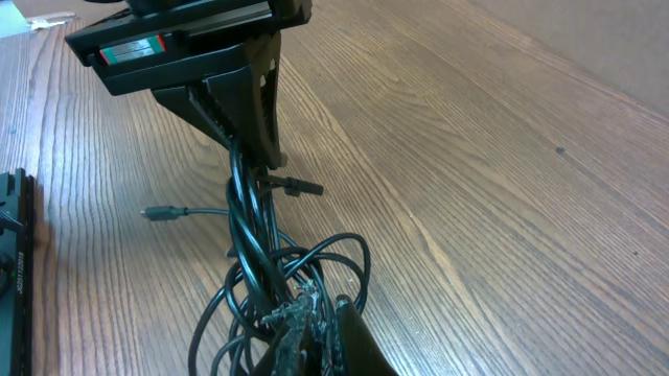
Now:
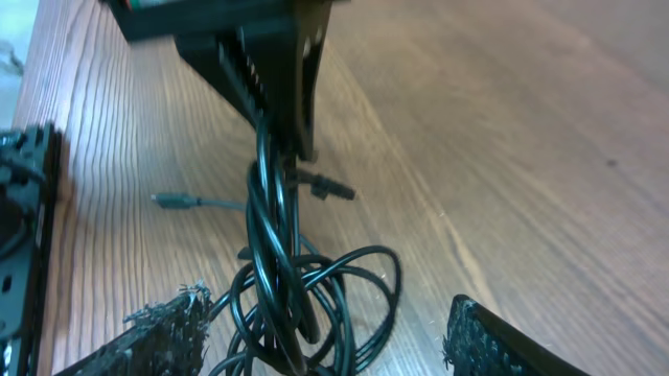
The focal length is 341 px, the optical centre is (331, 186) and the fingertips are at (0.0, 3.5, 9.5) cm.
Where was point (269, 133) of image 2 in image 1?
[240, 152]
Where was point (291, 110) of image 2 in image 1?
[256, 132]
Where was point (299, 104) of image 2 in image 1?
[262, 126]
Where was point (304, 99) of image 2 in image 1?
[267, 119]
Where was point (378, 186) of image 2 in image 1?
[349, 195]
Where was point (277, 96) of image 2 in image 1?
[243, 123]
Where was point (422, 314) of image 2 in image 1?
[401, 311]
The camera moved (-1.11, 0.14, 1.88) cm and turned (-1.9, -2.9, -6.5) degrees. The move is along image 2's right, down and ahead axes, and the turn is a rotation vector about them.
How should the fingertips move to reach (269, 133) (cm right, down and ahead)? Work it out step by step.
In image 1: (240, 152)
Lens distortion: small
With the camera's turn undone = (240, 152) rotated by (1.9, 2.9, 6.5) degrees = (263, 132)
Parallax in x = 263 - 269 = -6 px, too small to triangulate
Depth by eye: about 15.6 cm
Right of the camera = (x - centre x) * depth / focal length = (269 - 331) * 15.6 / 341 = -2.8 cm
Down from the camera = (y - centre y) * depth / focal length = (133 - 186) * 15.6 / 341 = -2.4 cm
Offset = (right, down, depth) - fingertips = (-2.8, -2.4, 15.6) - (0.0, 3.5, 9.5) = (-2.8, -5.9, 6.1) cm
Would closing now pinch that exact spot? no
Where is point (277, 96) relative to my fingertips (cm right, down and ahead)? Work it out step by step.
In image 1: (243, 123)
Lens distortion: small
With the camera's turn undone = (243, 123) rotated by (1.9, 2.9, 6.5) degrees = (269, 103)
Parallax in x = 269 - 277 = -8 px, too small to triangulate
Depth by eye: about 14.2 cm
Right of the camera = (x - centre x) * depth / focal length = (277 - 331) * 14.2 / 341 = -2.2 cm
Down from the camera = (y - centre y) * depth / focal length = (96 - 186) * 14.2 / 341 = -3.7 cm
Offset = (right, down, depth) - fingertips = (-2.2, -3.7, 14.2) - (0.0, 3.5, 9.5) = (-2.2, -7.2, 4.7) cm
Would closing now pinch that exact spot? no
